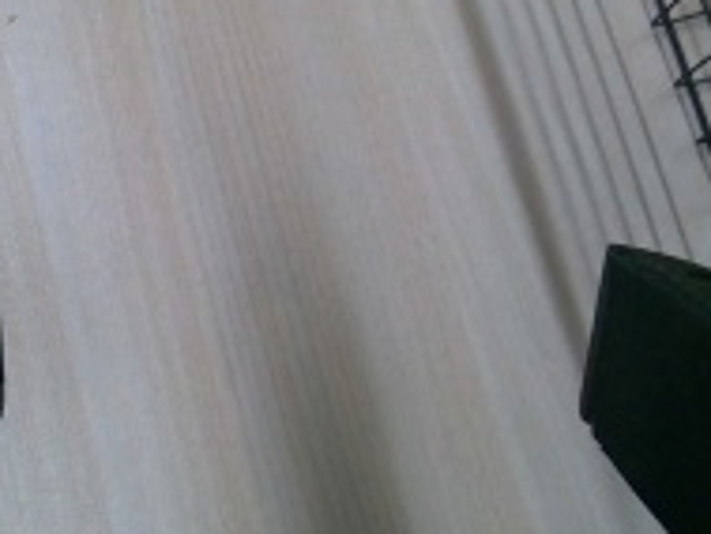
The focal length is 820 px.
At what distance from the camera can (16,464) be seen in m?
0.164

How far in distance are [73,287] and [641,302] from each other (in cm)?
11.6

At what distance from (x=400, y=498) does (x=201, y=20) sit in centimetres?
11.0

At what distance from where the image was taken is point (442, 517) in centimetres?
17.1

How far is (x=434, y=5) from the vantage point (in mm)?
181

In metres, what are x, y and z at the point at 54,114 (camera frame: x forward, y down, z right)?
(0.171, -0.034, -0.066)

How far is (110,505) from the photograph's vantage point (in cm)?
16.5

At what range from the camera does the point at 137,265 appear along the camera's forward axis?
17.0 cm

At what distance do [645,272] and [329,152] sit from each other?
0.093 metres

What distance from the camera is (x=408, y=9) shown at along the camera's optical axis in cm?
18.1

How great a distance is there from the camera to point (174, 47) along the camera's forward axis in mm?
175

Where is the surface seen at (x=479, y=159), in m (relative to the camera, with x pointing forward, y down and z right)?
(0.179, -0.023, 0.025)

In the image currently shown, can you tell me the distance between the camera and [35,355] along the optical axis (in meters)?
0.166

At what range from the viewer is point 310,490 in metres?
0.169

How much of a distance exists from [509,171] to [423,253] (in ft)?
0.083

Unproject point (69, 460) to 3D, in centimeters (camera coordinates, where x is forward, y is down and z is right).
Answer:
(16.5, 4.1, -5.9)

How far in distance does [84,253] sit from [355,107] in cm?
6.6
